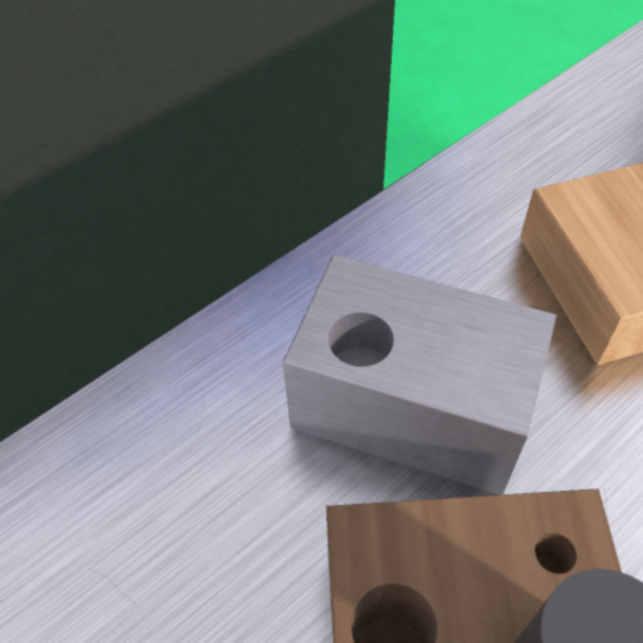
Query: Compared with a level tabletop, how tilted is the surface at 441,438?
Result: approx. 90 degrees
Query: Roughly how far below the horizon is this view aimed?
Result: approx. 55 degrees
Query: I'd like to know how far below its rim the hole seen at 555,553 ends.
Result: approx. 0.020 metres
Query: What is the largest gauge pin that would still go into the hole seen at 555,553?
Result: approx. 0.012 metres
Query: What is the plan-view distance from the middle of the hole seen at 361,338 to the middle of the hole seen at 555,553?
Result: approx. 0.094 metres
